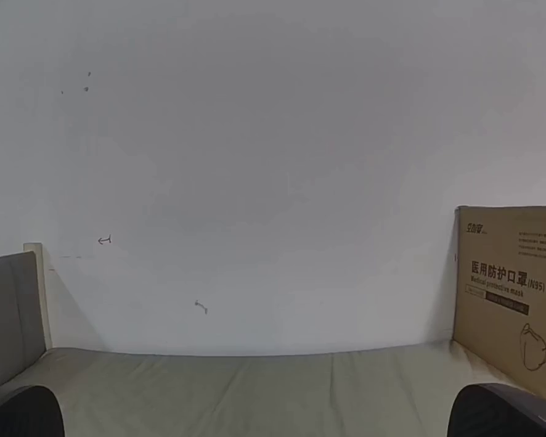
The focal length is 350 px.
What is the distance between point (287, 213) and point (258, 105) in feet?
1.227

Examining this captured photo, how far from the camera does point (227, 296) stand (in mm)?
1131

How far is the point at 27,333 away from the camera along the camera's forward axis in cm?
91.5

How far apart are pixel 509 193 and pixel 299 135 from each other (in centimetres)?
87.6

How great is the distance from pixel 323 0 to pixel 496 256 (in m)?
1.073

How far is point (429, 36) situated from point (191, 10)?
91.0 cm

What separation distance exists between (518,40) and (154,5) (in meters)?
1.542

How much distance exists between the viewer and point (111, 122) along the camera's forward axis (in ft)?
3.600

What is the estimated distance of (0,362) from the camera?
746 mm

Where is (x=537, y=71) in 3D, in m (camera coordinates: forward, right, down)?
(1.190, 1.193, -0.654)

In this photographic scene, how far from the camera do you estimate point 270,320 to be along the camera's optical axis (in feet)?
3.740

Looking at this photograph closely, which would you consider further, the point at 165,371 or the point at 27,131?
the point at 27,131

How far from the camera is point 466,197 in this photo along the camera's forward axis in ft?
3.877

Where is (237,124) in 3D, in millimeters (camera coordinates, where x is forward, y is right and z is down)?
(1126, -116, -311)

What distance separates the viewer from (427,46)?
3.805 ft

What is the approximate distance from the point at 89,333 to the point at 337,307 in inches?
34.78

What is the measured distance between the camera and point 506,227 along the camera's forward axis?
0.898m

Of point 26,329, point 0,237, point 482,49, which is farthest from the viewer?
point 482,49

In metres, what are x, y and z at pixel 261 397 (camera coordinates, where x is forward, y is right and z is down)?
(0.825, -0.026, 0.461)

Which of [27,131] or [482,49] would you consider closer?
[27,131]

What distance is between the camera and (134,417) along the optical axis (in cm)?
68.9

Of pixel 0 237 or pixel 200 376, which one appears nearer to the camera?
pixel 200 376

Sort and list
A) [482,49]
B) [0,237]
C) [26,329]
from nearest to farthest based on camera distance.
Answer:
[26,329]
[0,237]
[482,49]
